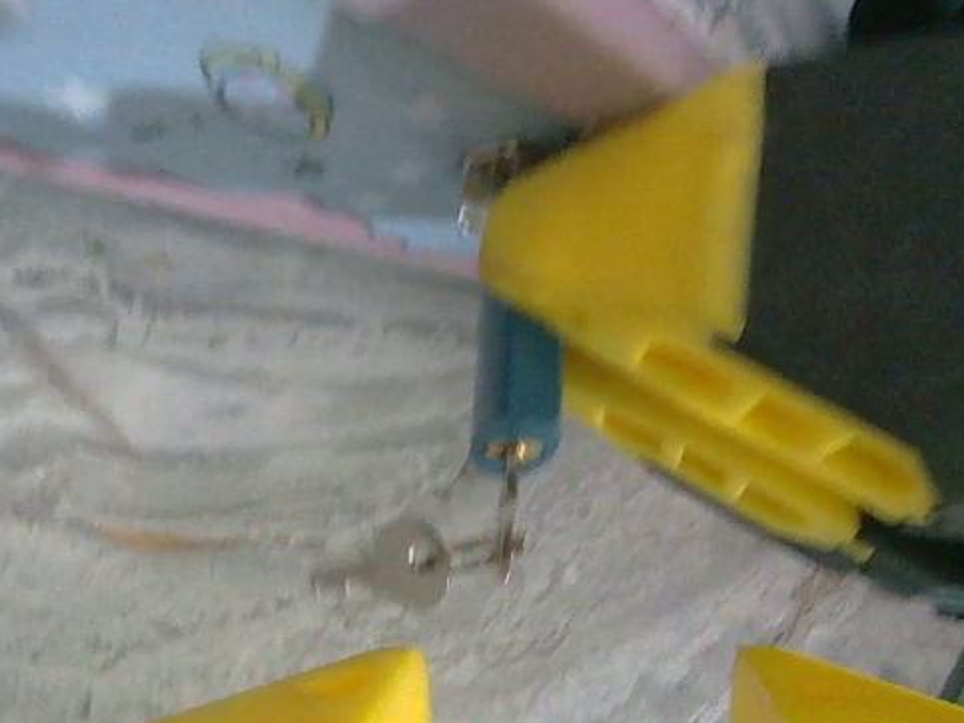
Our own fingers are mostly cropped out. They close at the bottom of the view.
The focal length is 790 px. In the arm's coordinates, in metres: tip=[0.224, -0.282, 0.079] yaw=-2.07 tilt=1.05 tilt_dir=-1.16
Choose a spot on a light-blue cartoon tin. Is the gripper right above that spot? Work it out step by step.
Light-blue cartoon tin: at (162, 78)
Spot straight below the gripper: (307, 675)
Gap right in the image ≈ -0.051 m
Gap up in the image ≈ 0.070 m
Image right, in the arm's axes = (cos(yaw), sin(yaw)) = (cos(-2.07), sin(-2.07)) = (-0.479, -0.878)
Image up, in the arm's axes = (-sin(yaw), cos(yaw)) = (0.878, -0.479)
Move = gap right × image right + gap up × image up = -0.051 × (-0.479, -0.878) + 0.070 × (0.878, -0.479) = (0.086, 0.011) m
Target = tip + move = (0.224, -0.282) + (0.086, 0.011) = (0.310, -0.271) m
Distance to move = √(0.086² + 0.011²) = 0.087 m
Lined up (within 0.02 m)? 0.087 ≥ 0.02, so no
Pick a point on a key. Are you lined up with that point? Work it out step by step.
Key: at (402, 564)
Spot straight below the gripper: (307, 675)
Gap right in the image ≈ 0.017 m
Gap up in the image ≈ 0.019 m
Image right, in the arm's axes = (cos(yaw), sin(yaw)) = (cos(-2.07), sin(-2.07)) = (-0.479, -0.878)
Image up, in the arm's axes = (-sin(yaw), cos(yaw)) = (0.878, -0.479)
Move = gap right × image right + gap up × image up = 0.017 × (-0.479, -0.878) + 0.019 × (0.878, -0.479) = (0.009, -0.024) m
Target = tip + move = (0.224, -0.282) + (0.009, -0.024) = (0.233, -0.306) m
Distance to move = √(0.009² + (-0.024)²) = 0.026 m
Lined up (within 0.02 m)? 0.026 ≥ 0.02, so no
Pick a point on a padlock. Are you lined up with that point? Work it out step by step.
Padlock: at (515, 394)
Spot straight below the gripper: (307, 675)
Gap right in the image ≈ -0.008 m, ignoring height (the point only appears right of the landing spot because of the viewpoint)
Gap up in the image ≈ 0.036 m
Image right, in the arm's axes = (cos(yaw), sin(yaw)) = (cos(-2.07), sin(-2.07)) = (-0.479, -0.878)
Image up, in the arm's axes = (-sin(yaw), cos(yaw)) = (0.878, -0.479)
Move = gap right × image right + gap up × image up = -0.008 × (-0.479, -0.878) + 0.036 × (0.878, -0.479) = (0.035, -0.010) m
Target = tip + move = (0.224, -0.282) + (0.035, -0.010) = (0.259, -0.292) m
Distance to move = √(0.035² + (-0.010)²) = 0.036 m
Lined up (within 0.02 m)? 0.036 ≥ 0.02, so no
